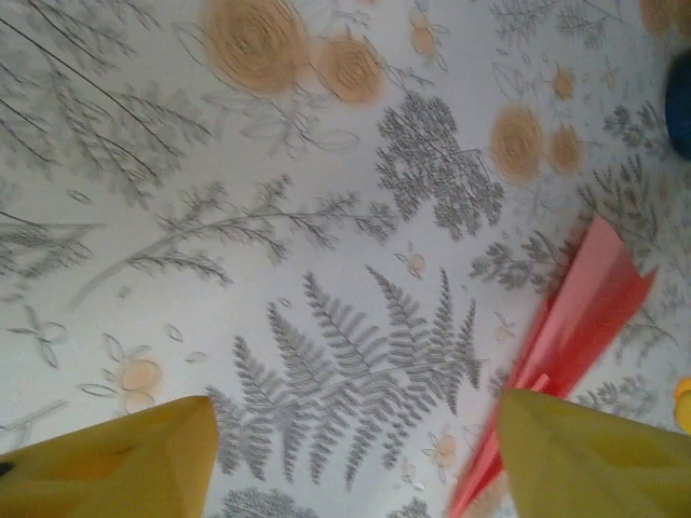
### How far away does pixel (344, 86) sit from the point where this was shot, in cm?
I'd estimate 18 cm.

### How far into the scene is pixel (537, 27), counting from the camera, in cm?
Pixel (537, 27) sits about 23 cm away.

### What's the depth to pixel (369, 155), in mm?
Close to 184 mm.

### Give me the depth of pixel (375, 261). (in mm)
Roughly 190 mm.

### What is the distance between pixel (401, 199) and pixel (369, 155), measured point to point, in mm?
My estimate is 25 mm.

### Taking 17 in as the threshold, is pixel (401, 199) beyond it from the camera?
No

